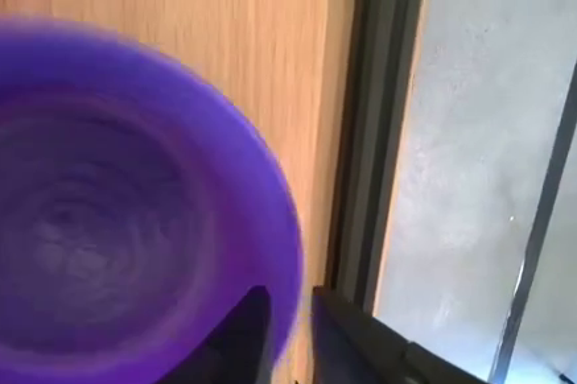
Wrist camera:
[request] Please state the horizontal and vertical adjustment that aligns the gripper's axis with the glossy purple mini bowl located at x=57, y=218. Use inches. Answer in JSON. Count right and up as positive.
[reply] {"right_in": -2.9, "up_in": 0.4}
[request] Going 1.1in along the direction the fingers point: short of the glossy purple mini bowl still? Answer in JSON.
[reply] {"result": true}
